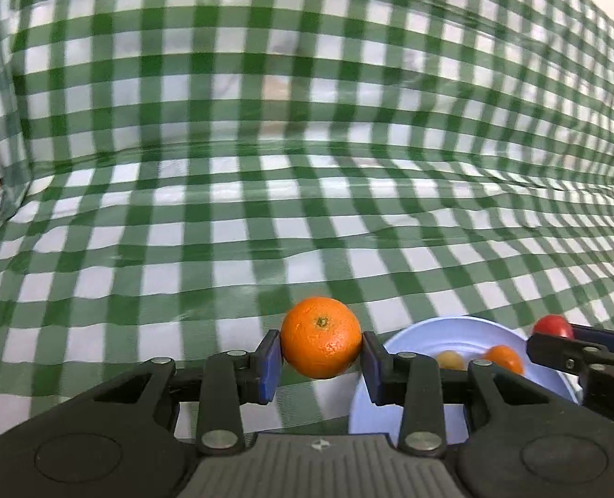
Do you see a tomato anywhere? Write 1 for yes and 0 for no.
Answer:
1
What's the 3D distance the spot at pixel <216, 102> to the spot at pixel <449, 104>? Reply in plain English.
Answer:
Somewhere around 33 cm.
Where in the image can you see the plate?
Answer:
<426, 340>
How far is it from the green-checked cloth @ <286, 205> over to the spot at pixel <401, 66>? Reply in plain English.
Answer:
About 26 cm apart.
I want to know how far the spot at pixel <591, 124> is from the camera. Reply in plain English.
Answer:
It's 52 cm away.
